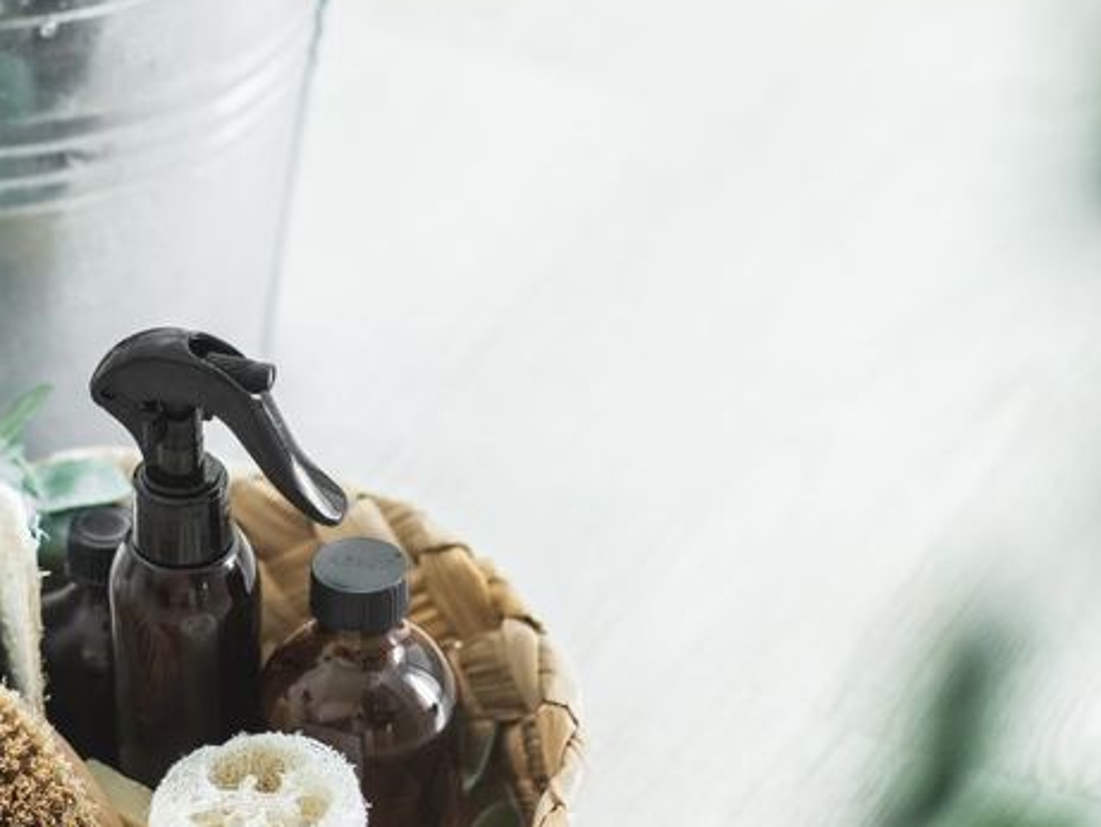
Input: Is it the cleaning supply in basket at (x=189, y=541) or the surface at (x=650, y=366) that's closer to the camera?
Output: the cleaning supply in basket at (x=189, y=541)
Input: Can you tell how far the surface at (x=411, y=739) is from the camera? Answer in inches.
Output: about 56.3 inches
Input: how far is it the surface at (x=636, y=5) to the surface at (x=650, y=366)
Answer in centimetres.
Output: about 27.0 centimetres
